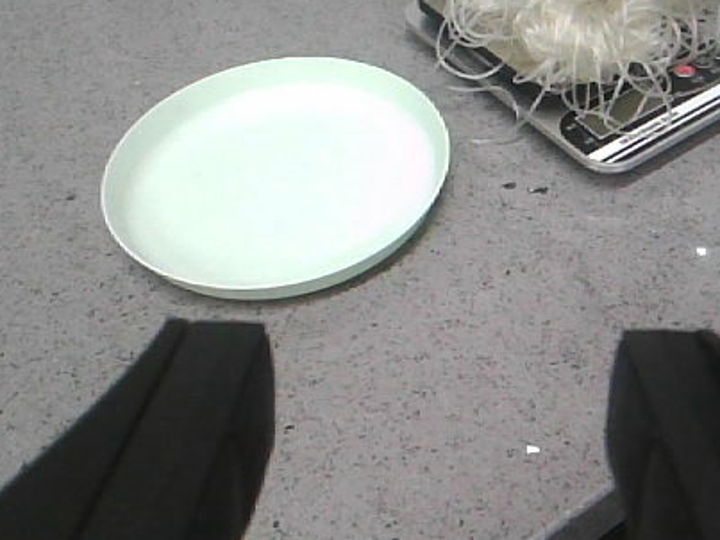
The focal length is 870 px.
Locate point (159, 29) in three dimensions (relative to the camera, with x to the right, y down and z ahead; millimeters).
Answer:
(-138, -167, 612)

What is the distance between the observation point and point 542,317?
1.328 feet

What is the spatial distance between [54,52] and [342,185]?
257mm

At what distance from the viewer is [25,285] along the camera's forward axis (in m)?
0.460

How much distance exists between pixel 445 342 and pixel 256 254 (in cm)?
10.8

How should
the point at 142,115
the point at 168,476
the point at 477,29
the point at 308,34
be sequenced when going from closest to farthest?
1. the point at 168,476
2. the point at 477,29
3. the point at 142,115
4. the point at 308,34

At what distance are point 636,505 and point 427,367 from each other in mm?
295

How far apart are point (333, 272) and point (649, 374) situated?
315 mm

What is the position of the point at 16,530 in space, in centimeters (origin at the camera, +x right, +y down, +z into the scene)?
(-2.8, 2.1, 8.0)

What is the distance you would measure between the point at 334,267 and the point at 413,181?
6.9 cm

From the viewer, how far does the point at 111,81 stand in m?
0.574

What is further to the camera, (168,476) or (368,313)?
(368,313)

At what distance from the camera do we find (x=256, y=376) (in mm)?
108

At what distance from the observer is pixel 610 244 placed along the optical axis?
42.9 cm

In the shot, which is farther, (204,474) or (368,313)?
(368,313)

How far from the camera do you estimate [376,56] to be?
56.0 cm

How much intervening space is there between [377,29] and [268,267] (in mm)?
223

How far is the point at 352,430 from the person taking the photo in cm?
38.0

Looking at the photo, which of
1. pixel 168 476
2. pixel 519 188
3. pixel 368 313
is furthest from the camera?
pixel 519 188

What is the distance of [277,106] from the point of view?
52.6cm

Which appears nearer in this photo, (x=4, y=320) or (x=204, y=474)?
(x=204, y=474)

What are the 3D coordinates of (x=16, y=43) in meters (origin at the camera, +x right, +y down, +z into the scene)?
(-0.234, -0.156, 0.617)

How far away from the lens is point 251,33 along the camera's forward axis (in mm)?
596
